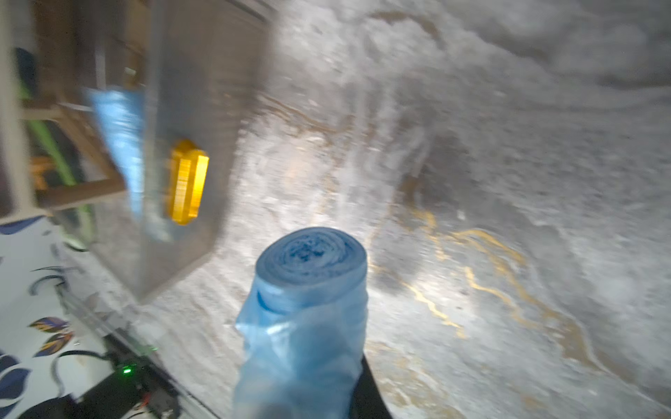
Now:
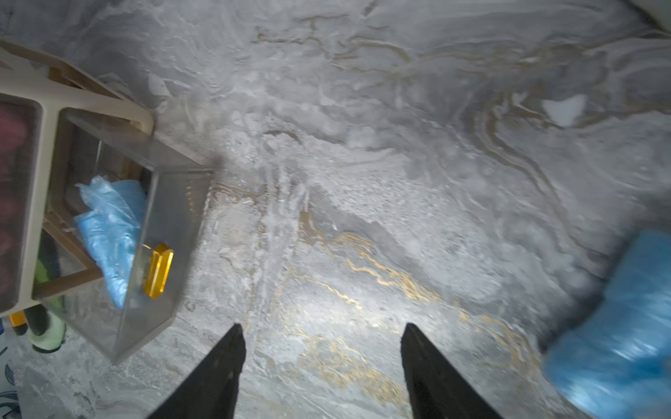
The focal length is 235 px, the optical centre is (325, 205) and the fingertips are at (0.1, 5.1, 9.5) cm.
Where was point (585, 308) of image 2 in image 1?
out of view
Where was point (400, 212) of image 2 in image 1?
[620, 224]
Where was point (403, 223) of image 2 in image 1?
[617, 246]
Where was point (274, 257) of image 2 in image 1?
[341, 229]
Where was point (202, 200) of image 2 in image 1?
[243, 118]
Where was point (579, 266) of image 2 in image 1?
out of view
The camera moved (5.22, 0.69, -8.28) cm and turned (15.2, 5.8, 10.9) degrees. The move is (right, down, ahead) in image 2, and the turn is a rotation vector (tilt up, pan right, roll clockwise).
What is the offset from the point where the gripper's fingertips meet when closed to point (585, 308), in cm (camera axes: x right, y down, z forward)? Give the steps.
In image 1: out of view, so can't triangulate
Depth ~ 15.7 cm
Right of the camera ~ 17.5 cm
Down from the camera ~ 6.5 cm
From the fingertips = (right, down, depth) - fingertips = (17.5, 6.5, 15.7) - (0.1, 5.1, 9.5) = (17.4, 1.4, 6.2) cm
If I closed now, would that point be between the fingertips? no
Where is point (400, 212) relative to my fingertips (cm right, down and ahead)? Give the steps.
In image 1: (620, 224)
Lens distortion: small
With the camera's turn undone = (620, 224) rotated by (-15.2, -5.8, -10.9) degrees = (576, 233)
Shift in x = 576 - 400 = 176 px
Pixels from centre = 576 - 325 = 251 px
Depth = (focal length * move right - pixels from centre * move ahead) / shift = (235 * 5.22 - 251 * (-8.28)) / 176 = (1226.7 - (-2078.28)) / 176 = 3304.98 / 176 = 18.8 cm
Right of the camera = (x - centre x) * depth / focal length = (400 - 325) * 18.8 / 235 = 6.0 cm
Down from the camera = (y - centre y) * depth / focal length = (212 - 205) * 18.8 / 235 = 0.6 cm
From the fingertips = (right, down, depth) - fingertips = (6.0, 0.6, 18.8) - (0.1, 5.1, 9.5) = (5.9, -4.5, 9.3) cm
If I closed now, would that point be between the fingertips? no
